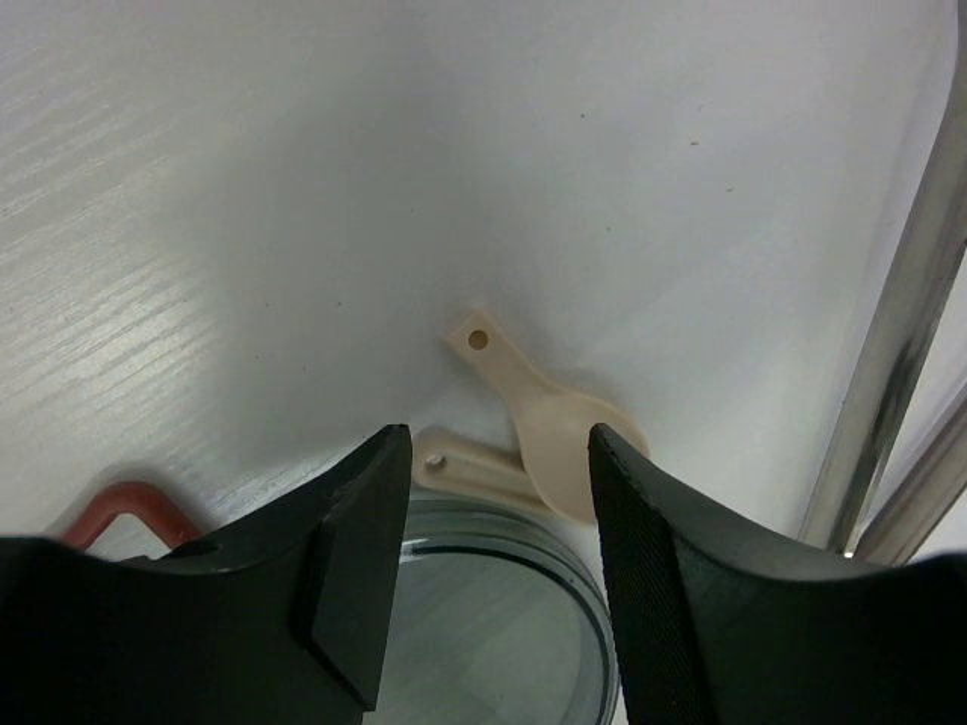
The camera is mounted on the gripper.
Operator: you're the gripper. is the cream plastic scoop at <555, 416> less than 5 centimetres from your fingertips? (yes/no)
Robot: yes
